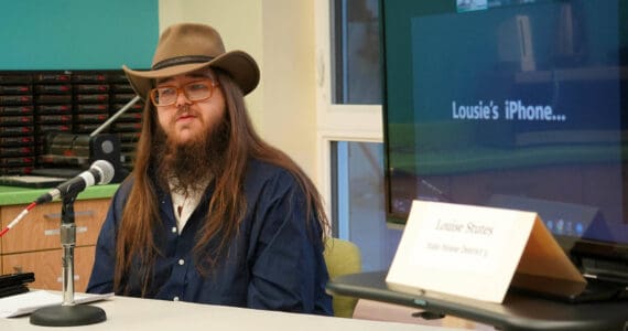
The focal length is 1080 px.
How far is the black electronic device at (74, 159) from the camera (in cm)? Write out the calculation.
Edge pixels: (39, 157), (129, 167)
True size across the line of sight ~ 35.2 cm
Size in pixels = sqrt((129 - 39)**2 + (167 - 157)**2) = 91 px
Depth = focal length * true size / size in pixels = 1080 * 35.2 / 91 = 417.8 cm
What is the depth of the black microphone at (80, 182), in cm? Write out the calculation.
Edge pixels: (32, 203), (115, 174)
True size across the line of sight ~ 18.1 cm
Size in pixels = sqrt((115 - 32)**2 + (203 - 174)**2) = 88 px
Depth = focal length * true size / size in pixels = 1080 * 18.1 / 88 = 222.1 cm
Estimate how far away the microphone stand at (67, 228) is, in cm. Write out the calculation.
Edge pixels: (64, 196), (97, 323)
True size across the line of sight ~ 26.3 cm
Size in pixels = sqrt((97 - 64)**2 + (323 - 196)**2) = 131 px
Depth = focal length * true size / size in pixels = 1080 * 26.3 / 131 = 216.8 cm
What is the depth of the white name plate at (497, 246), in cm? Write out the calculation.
Edge pixels: (392, 258), (585, 281)
True size across the line of sight ~ 25.8 cm
Size in pixels = sqrt((585 - 392)**2 + (281 - 258)**2) = 194 px
Depth = focal length * true size / size in pixels = 1080 * 25.8 / 194 = 143.6 cm
